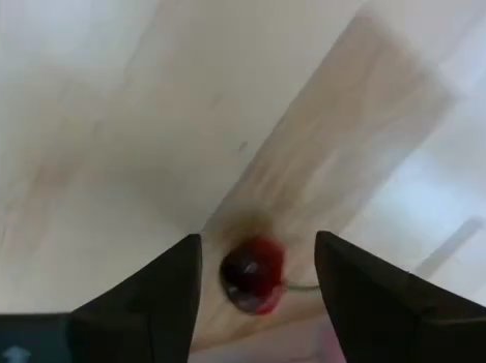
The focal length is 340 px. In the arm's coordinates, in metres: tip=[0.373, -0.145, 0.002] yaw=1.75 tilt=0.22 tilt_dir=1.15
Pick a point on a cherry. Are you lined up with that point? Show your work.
Cherry: at (252, 275)
Spot straight below the gripper: (248, 227)
Gap right in the image ≈ -0.001 m
Gap up in the image ≈ -0.015 m
Image right, in the arm's axes = (cos(yaw), sin(yaw)) = (cos(1.75), sin(1.75)) = (-0.178, 0.984)
Image up, in the arm's axes = (-sin(yaw), cos(yaw)) = (-0.984, -0.178)
Move = gap right * image right + gap up * image up = -0.001 * (-0.178, 0.984) + (-0.015) * (-0.984, -0.178) = (0.015, 0.002) m
Goal = tip + move = (0.373, -0.145) + (0.015, 0.002) = (0.388, -0.143) m
Distance to move = sqrt(0.015^2 + 0.002^2) = 0.015 m
Lined up (within 0.02 m)? 0.015 < 0.02, so yes
